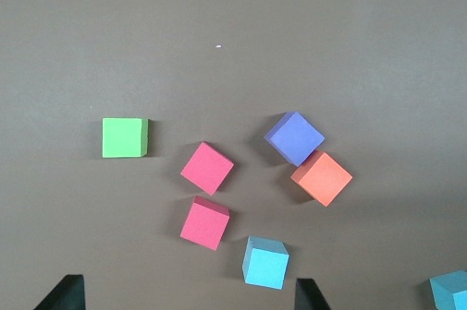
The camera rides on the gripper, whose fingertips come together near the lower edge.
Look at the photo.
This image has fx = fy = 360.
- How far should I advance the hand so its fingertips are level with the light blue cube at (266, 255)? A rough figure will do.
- about 39 centimetres
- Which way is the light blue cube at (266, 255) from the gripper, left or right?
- right
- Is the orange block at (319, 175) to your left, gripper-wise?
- no
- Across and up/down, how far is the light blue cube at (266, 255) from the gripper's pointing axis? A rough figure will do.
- right: 9 centimetres, down: 12 centimetres
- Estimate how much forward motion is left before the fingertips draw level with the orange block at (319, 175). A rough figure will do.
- about 39 centimetres
